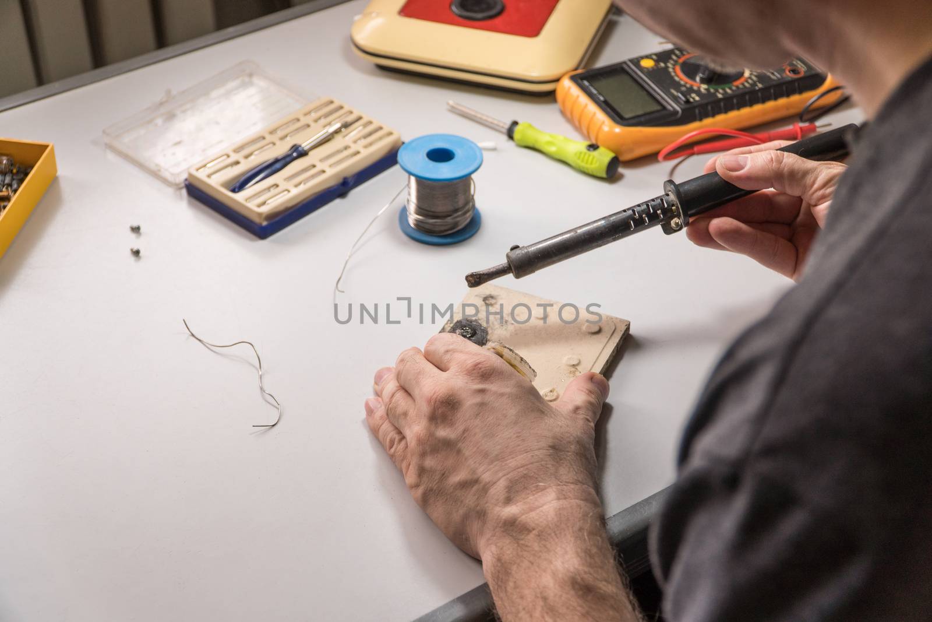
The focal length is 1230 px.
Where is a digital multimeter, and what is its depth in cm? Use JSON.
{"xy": [682, 98], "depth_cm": 79.1}
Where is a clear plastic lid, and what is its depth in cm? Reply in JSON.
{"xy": [203, 120], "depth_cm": 79.4}
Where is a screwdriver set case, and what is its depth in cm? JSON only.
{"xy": [251, 140], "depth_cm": 76.0}
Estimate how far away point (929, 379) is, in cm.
42.0
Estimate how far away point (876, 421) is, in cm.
42.4
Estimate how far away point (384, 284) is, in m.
0.700
